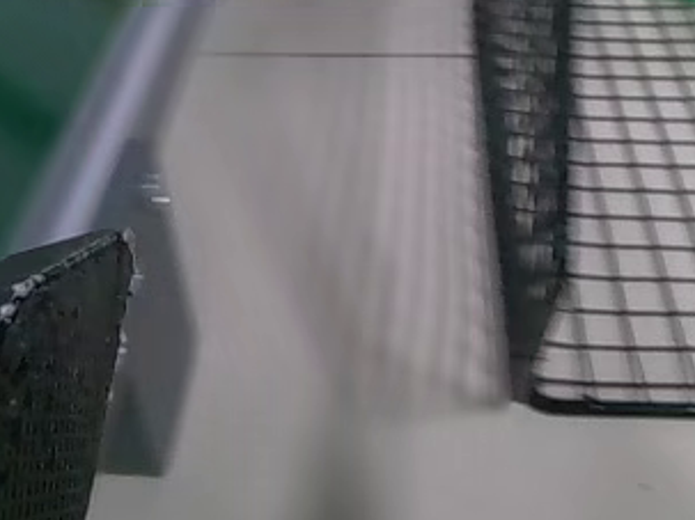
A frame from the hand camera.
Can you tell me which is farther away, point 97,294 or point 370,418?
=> Depth comparison of point 97,294 and point 370,418: the farther is point 370,418.
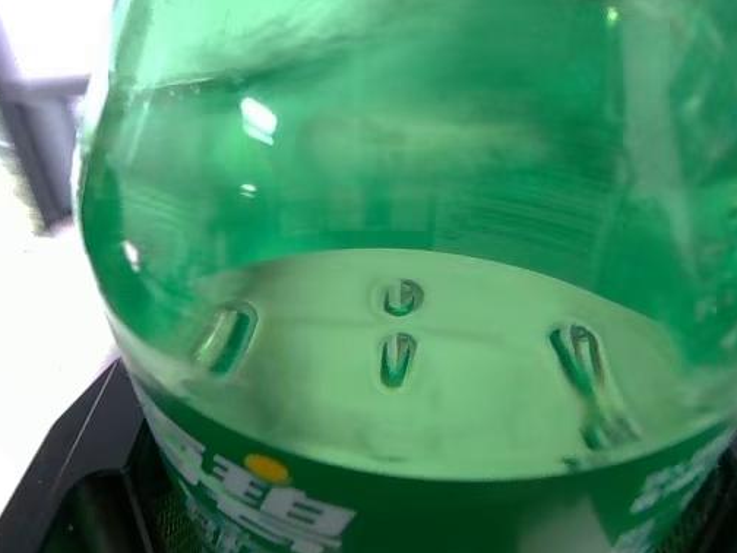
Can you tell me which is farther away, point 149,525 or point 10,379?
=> Depth comparison of point 149,525 and point 10,379: the farther is point 10,379.
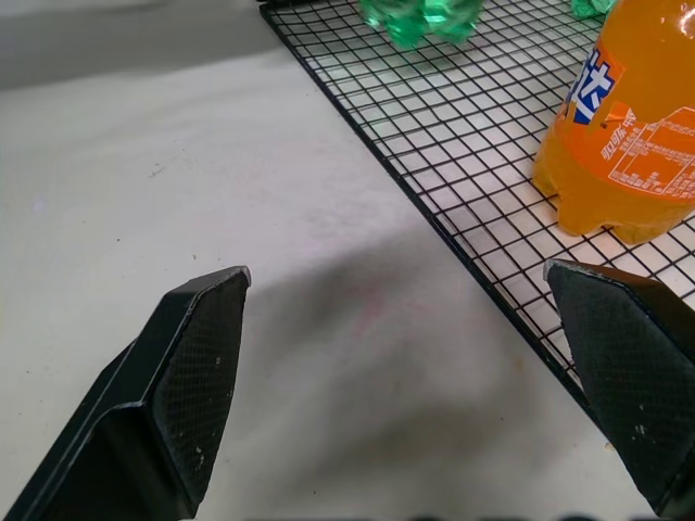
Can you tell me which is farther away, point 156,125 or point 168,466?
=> Depth comparison of point 156,125 and point 168,466: the farther is point 156,125.
